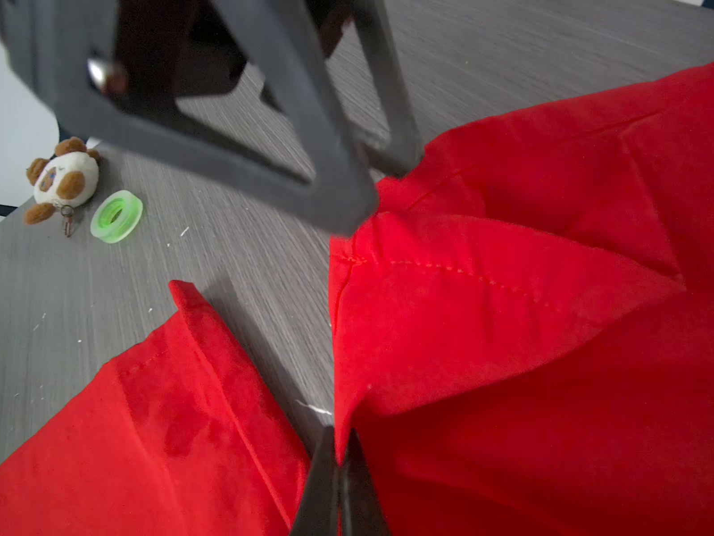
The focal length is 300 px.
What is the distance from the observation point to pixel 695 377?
0.381ft

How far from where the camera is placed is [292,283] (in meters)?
0.203

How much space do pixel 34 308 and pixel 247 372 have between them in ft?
0.901

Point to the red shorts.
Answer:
(539, 324)

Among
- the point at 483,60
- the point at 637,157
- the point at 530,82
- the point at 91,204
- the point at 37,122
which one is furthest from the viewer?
the point at 37,122

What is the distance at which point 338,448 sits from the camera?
8.0 centimetres

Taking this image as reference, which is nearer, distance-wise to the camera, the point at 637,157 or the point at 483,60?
the point at 637,157

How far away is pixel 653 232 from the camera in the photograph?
13.1cm

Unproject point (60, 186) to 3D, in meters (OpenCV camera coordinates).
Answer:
(-0.301, -0.077, 0.293)

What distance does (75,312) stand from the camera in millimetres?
258

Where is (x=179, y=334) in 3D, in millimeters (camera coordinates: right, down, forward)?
(-125, 44, 206)

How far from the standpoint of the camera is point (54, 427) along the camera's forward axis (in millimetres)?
211

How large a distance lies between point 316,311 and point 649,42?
0.887 ft

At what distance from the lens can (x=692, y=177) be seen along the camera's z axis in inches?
5.52

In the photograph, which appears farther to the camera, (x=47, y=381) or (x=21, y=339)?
(x=21, y=339)

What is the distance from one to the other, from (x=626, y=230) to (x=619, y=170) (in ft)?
0.115

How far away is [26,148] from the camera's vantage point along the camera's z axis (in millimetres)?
406

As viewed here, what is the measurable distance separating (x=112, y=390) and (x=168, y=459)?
78 millimetres
